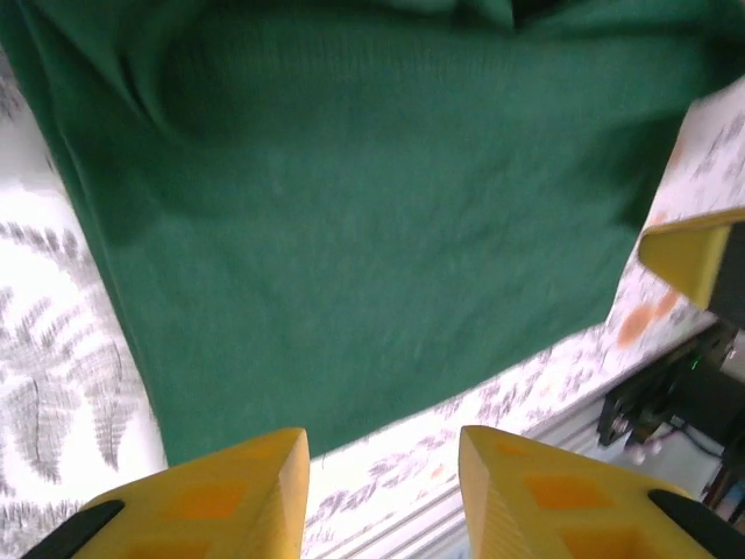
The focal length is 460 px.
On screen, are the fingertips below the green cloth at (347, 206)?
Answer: yes
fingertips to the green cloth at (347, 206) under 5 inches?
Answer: yes
